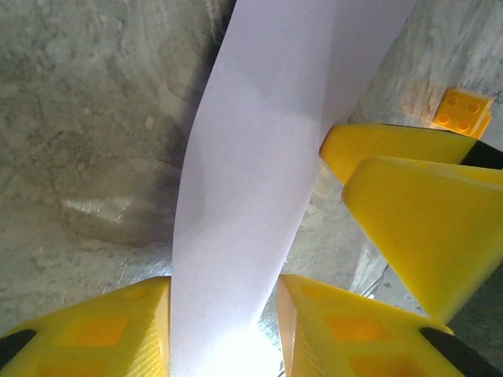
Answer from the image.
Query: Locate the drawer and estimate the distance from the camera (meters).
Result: Not in this picture.
